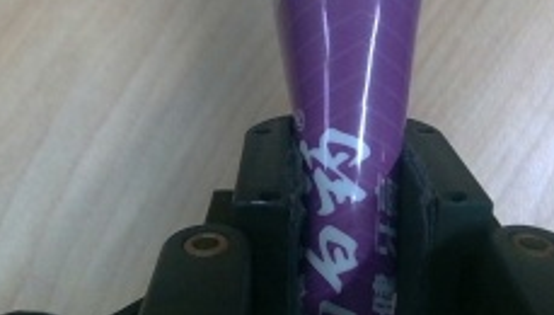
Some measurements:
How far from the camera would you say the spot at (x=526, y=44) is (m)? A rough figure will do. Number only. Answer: 0.15
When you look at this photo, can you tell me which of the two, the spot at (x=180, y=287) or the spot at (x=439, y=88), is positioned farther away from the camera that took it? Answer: spot at (x=439, y=88)
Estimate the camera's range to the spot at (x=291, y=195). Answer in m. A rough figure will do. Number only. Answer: 0.08
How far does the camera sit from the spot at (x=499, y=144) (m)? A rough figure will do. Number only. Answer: 0.15
